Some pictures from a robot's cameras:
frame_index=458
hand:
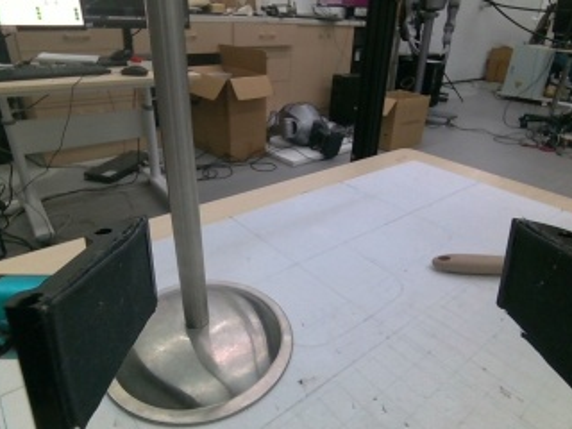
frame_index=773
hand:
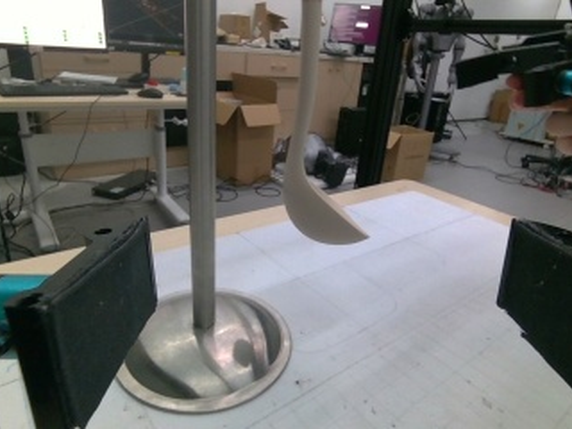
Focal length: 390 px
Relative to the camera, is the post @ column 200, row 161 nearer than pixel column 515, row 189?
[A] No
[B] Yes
B
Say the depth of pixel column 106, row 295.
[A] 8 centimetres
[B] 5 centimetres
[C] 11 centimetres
A
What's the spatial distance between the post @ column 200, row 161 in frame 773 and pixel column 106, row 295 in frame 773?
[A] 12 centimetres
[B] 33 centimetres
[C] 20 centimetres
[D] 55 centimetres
C
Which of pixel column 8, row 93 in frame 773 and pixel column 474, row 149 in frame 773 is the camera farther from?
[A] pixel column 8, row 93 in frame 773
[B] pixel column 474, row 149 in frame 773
B
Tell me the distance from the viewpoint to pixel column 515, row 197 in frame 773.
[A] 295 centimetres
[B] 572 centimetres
A
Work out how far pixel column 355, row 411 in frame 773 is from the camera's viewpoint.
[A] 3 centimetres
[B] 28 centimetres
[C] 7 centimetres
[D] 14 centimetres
B
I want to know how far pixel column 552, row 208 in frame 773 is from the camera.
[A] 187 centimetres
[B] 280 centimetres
B
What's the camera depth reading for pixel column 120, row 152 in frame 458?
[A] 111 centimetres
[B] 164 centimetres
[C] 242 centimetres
C
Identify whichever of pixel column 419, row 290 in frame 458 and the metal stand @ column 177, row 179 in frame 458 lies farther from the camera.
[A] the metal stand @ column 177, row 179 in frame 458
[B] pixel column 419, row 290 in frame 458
B
